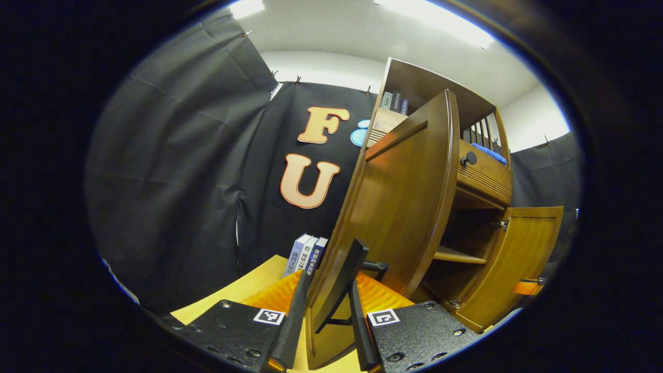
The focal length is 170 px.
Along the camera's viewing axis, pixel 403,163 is 0.203 m out.
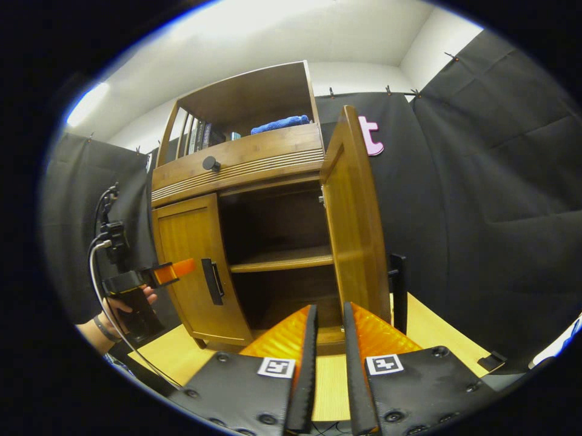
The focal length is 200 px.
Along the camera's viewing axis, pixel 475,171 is 0.569 m out.
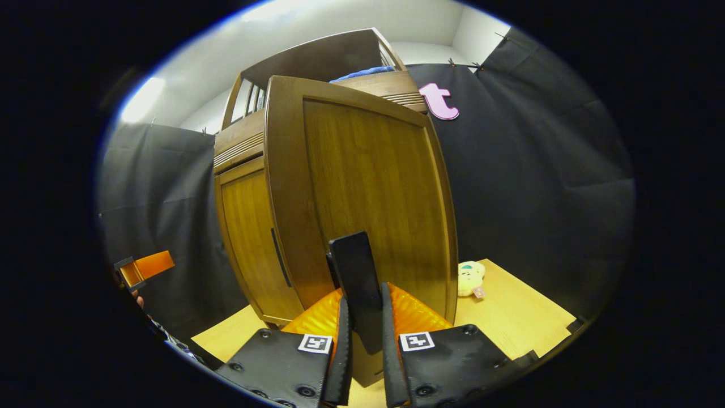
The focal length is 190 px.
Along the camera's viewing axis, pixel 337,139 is 0.170 m out.
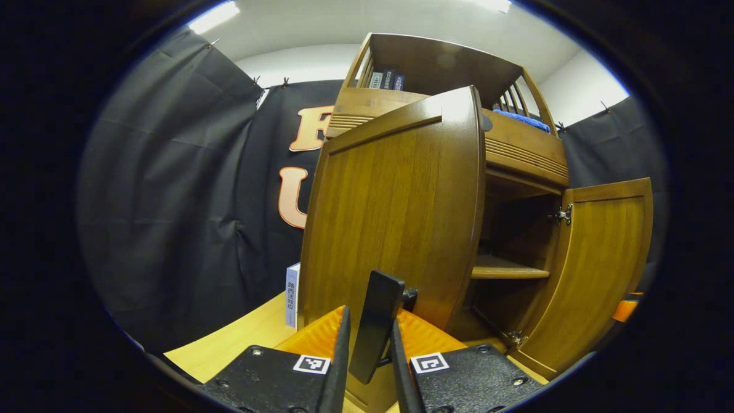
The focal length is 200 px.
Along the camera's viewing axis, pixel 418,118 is 0.170 m out.
